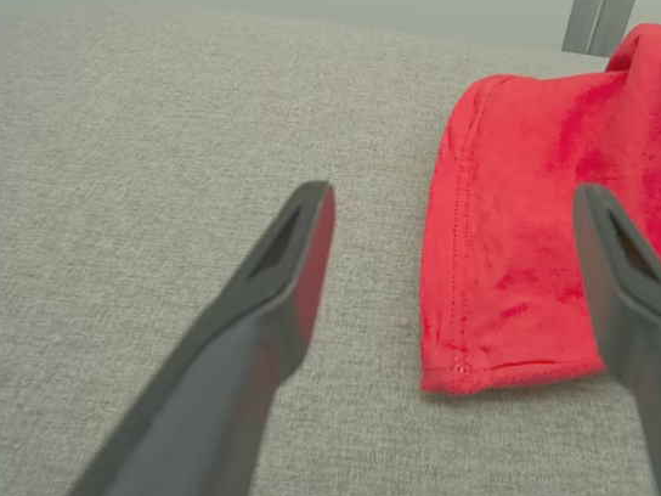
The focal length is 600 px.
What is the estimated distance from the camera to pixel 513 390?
0.205m

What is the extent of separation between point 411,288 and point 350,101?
14.5cm

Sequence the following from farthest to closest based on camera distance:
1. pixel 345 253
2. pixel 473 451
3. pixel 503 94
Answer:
1. pixel 503 94
2. pixel 345 253
3. pixel 473 451

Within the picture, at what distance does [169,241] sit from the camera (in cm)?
25.6

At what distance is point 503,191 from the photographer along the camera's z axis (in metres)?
0.245

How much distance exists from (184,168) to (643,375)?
24.8 centimetres

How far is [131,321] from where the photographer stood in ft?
0.751

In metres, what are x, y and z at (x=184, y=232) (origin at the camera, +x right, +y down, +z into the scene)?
(-0.060, -0.007, 0.260)

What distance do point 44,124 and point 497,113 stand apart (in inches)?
9.07

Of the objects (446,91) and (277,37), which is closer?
(446,91)

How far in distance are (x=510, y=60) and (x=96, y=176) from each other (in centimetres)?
28.0

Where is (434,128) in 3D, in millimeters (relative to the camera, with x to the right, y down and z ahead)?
(56, -65, 316)

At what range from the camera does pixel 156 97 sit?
0.339 metres

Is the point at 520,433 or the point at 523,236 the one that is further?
the point at 523,236

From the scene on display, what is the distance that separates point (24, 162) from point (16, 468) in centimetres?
15.5

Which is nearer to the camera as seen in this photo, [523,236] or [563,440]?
[563,440]

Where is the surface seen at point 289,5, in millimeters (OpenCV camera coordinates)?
(-54, -309, 743)

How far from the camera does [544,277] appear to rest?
0.222 m

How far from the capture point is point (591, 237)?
8.9cm

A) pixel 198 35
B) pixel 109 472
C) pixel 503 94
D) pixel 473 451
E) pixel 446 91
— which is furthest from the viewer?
pixel 198 35

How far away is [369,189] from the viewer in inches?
10.93

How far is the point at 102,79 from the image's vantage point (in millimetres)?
359

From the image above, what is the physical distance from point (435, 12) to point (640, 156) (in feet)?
1.775
